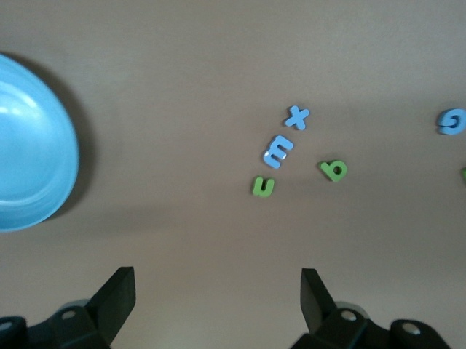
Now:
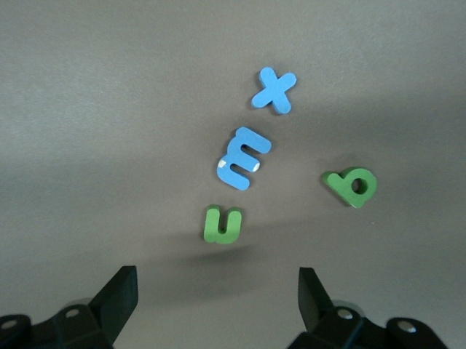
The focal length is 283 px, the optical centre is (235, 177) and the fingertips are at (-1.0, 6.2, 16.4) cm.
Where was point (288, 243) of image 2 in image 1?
[297, 199]
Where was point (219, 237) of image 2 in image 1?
[261, 193]
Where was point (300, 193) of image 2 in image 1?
[305, 172]
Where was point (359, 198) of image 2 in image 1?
[337, 177]
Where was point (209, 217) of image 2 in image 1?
[257, 181]
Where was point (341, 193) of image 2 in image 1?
[327, 173]
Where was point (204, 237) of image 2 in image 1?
[253, 192]
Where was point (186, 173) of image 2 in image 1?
[246, 157]
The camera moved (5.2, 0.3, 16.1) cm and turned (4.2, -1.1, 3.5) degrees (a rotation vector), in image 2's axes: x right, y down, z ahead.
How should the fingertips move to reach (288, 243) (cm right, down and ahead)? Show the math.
Match in image 1: (297, 199)
Lens distortion: small
Corrected for the turn = (297, 199) rotated by (-4.2, 1.1, -3.5) degrees = (305, 216)
Parallax in y = 216 − 243 = -27 px
Pixels from centre = 216 − 177 = 39 px
Depth = (focal length × move down − pixels from centre × move ahead) / parallax = (283 × 0.3 − 39 × 16.1) / (-27) = (84.9 − 627.9) / (-27) = -543 / (-27) = 20.1 cm
Right of the camera = (x − centre x) × depth / focal length = (288 − 235) × 20.1 / 283 = 3.8 cm
Down from the camera = (y − centre y) × depth / focal length = (243 − 177) × 20.1 / 283 = 4.7 cm
From the fingertips = (right, down, depth) − fingertips = (3.8, 4.7, 20.1) − (-1.0, 6.2, 16.4) = (4.8, -1.5, 3.7) cm
Would closing now pinch that exact spot? no
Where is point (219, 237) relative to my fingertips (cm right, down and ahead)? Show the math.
Match in image 1: (261, 193)
Lens distortion: small
Corrected for the turn = (261, 193) rotated by (-4.2, 1.1, -3.5) degrees = (268, 212)
Parallax in x = 268 − 219 = 49 px
Pixels from centre = 268 − 235 = 33 px
Depth = (focal length × move right − pixels from centre × move ahead) / parallax = (283 × 5.2 − 33 × 16.1) / 49 = (1471.6 − 531.3) / 49 = 940.3 / 49 = 19.2 cm
Right of the camera = (x − centre x) × depth / focal length = (219 − 235) × 19.2 / 283 = -1.1 cm
Down from the camera = (y − centre y) × depth / focal length = (237 − 177) × 19.2 / 283 = 4.1 cm
From the fingertips = (right, down, depth) − fingertips = (-1.1, 4.1, 19.2) − (-1.0, 6.2, 16.4) = (-0.1, -2.1, 2.8) cm
Would closing now pinch that exact spot? no
